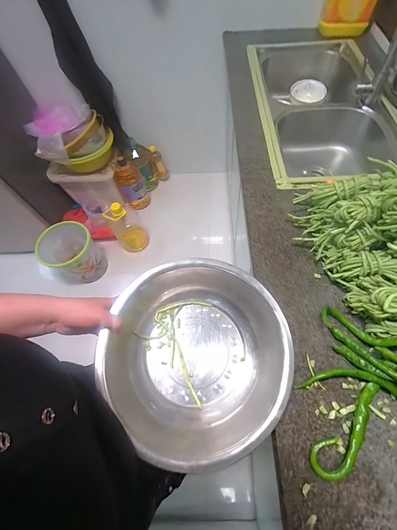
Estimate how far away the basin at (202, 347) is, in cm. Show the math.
Opposite edges: (194, 259), (194, 473)
Physical span ≈ 38.5 cm
Apparent span = 473 − 259 = 214 px
Focal length ≈ 240 px
Distance from the camera = focal length × physical span ÷ apparent span = 240 × 38.5 ÷ 214 = 43.2 cm
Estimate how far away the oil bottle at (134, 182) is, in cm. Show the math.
Opposite edges: (117, 155), (143, 209)
Physical span ≈ 35.2 cm
Apparent span = √((143 − 117)² + (209 − 155)²) = 60 px
Distance from the camera = focal length × physical span ÷ apparent span = 240 × 35.2 ÷ 60 = 140.8 cm
